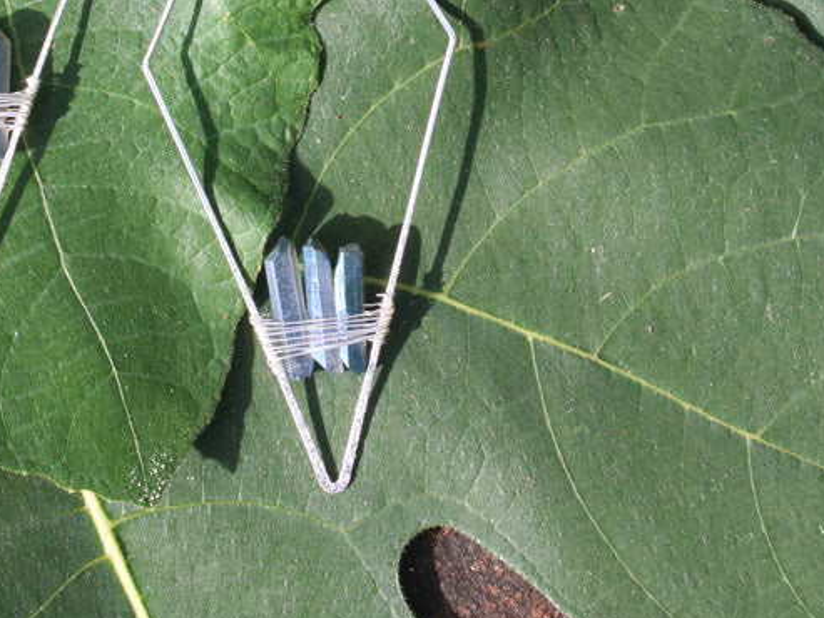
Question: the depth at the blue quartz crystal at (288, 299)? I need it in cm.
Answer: I'd say 17.8 cm.

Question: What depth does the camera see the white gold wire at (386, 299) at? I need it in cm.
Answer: I'd say 18.1 cm.

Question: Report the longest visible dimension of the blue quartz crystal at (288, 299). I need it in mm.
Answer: Maybe 15 mm.

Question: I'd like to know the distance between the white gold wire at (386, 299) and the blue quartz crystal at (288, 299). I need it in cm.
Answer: The distance is about 1.1 cm.

